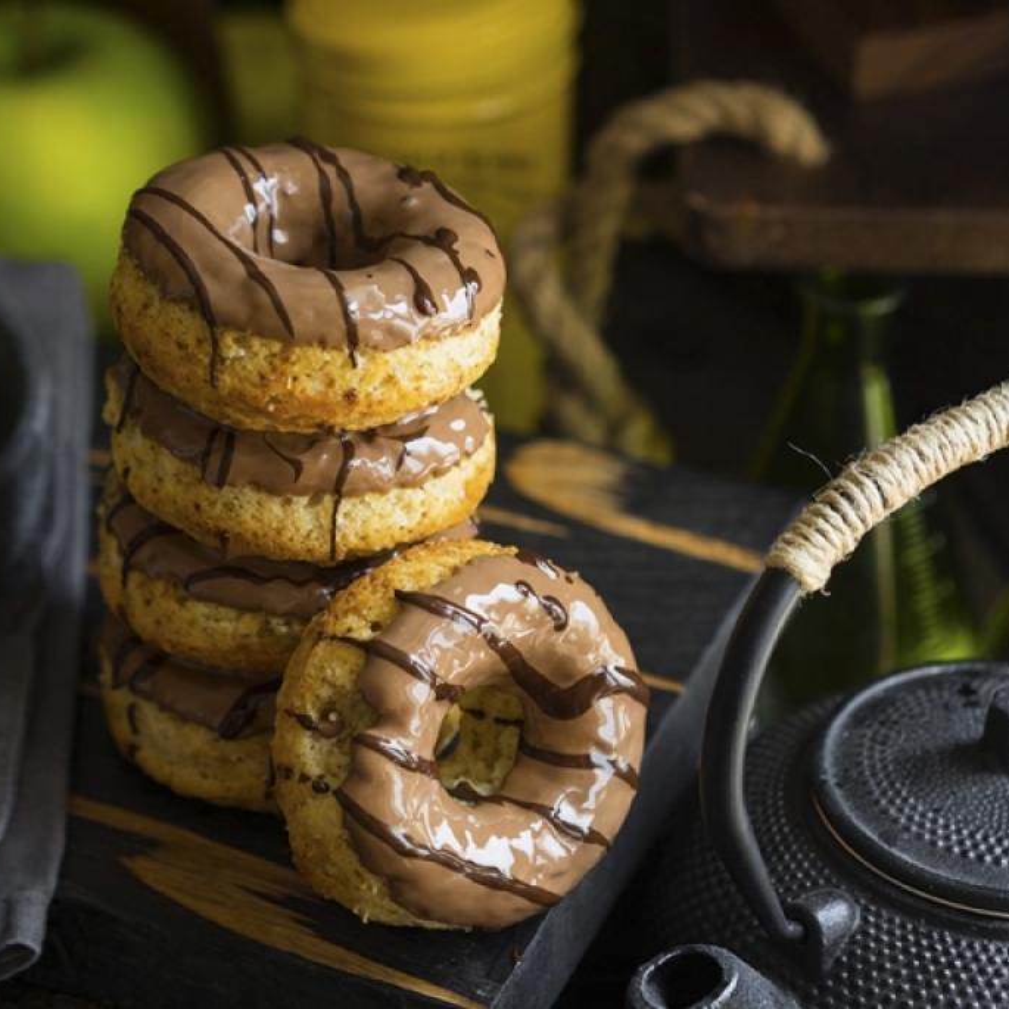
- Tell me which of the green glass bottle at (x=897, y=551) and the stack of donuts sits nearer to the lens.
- The stack of donuts.
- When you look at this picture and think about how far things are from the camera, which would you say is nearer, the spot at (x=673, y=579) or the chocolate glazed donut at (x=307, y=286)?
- The chocolate glazed donut at (x=307, y=286).
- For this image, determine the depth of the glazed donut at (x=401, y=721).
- 44.2 cm.
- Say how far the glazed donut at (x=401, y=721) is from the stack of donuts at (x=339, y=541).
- 4.2 cm.
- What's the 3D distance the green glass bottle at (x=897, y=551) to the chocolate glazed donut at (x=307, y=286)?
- 28.3 cm.
